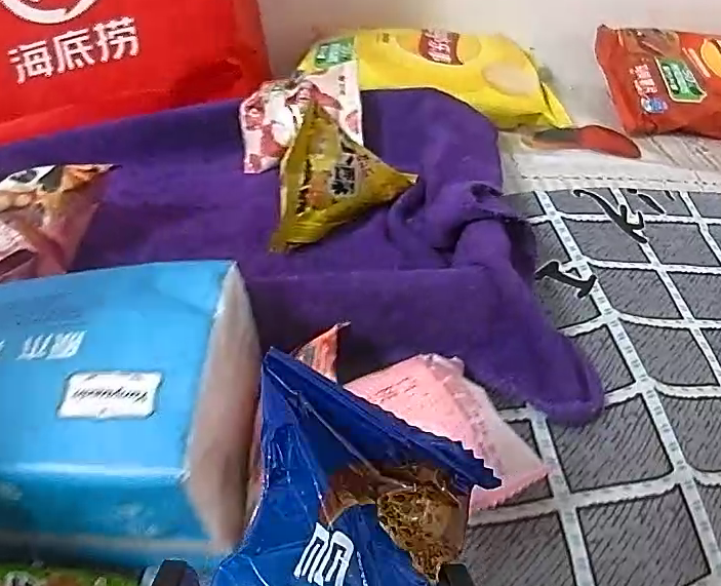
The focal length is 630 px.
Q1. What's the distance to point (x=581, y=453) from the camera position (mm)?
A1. 197 millimeters

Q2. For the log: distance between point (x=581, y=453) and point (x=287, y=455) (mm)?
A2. 126 millimeters

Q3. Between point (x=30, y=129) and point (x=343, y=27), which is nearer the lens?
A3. point (x=30, y=129)

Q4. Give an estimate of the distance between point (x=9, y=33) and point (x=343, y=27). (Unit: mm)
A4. 251 millimeters

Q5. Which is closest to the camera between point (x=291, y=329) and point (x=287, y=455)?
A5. point (x=287, y=455)

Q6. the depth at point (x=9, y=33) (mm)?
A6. 358 millimeters

